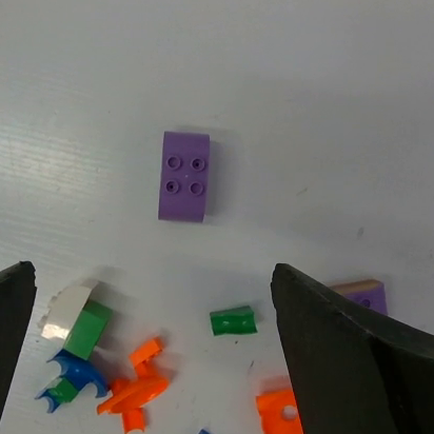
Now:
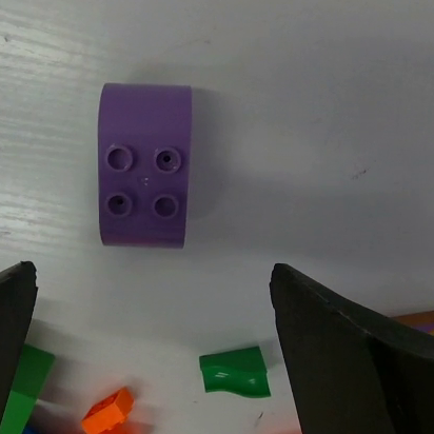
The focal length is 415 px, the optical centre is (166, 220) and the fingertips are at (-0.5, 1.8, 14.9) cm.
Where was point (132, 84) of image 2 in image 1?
[179, 132]
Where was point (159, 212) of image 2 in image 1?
[192, 191]
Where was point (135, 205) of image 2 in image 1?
[179, 187]
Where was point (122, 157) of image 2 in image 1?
[175, 161]
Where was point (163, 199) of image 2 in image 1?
[195, 184]
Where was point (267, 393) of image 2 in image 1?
[254, 330]
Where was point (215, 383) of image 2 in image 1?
[220, 329]
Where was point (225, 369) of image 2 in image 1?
[228, 318]
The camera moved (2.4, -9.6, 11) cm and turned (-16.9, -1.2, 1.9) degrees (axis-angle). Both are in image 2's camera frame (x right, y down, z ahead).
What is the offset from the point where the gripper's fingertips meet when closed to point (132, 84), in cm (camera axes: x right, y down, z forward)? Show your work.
In image 1: (179, 132)
Lens distortion: small
Without the rotation = (179, 132) rotated by (16.9, 1.2, -1.9) degrees = (184, -10)
Disparity in y = -10 − 84 = -94 px
Pixels from centre = -10 − 220 = -230 px
Depth = (focal length × move down − pixels from centre × move ahead) ÷ disparity = (415 × (-9.6) − (-230) × 11) ÷ (-94) = (-3984 − (-2530)) ÷ (-94) = -1454 ÷ (-94) = 15.5 cm
Right of the camera = (x − centre x) × depth ÷ focal length = (132 − 166) × 15.5 ÷ 415 = -1.3 cm
Down from the camera = (y − centre y) × depth ÷ focal length = (84 − 220) × 15.5 ÷ 415 = -5.1 cm
Offset = (right, down, depth) − fingertips = (-1.3, -5.1, 15.5) − (-0.5, 1.8, 14.9) = (-0.8, -6.9, 0.6) cm
Between the fingers? no
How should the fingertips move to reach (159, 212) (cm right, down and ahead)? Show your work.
In image 1: (192, 191)
Lens distortion: small
Without the rotation = (192, 191) rotated by (16.9, 1.2, -1.9) degrees = (200, 60)
Disparity in y = 60 − 212 = -152 px
Pixels from centre = 60 − 220 = -160 px
Depth = (focal length × move down − pixels from centre × move ahead) ÷ disparity = (415 × (-9.6) − (-160) × 11) ÷ (-152) = (-3984 − (-1760)) ÷ (-152) = -2224 ÷ (-152) = 14.6 cm
Right of the camera = (x − centre x) × depth ÷ focal length = (159 − 166) × 14.6 ÷ 415 = -0.2 cm
Down from the camera = (y − centre y) × depth ÷ focal length = (212 − 220) × 14.6 ÷ 415 = -0.3 cm
Offset = (right, down, depth) − fingertips = (-0.2, -0.3, 14.6) − (-0.5, 1.8, 14.9) = (0.3, -2.1, -0.3) cm
Between the fingers? maybe
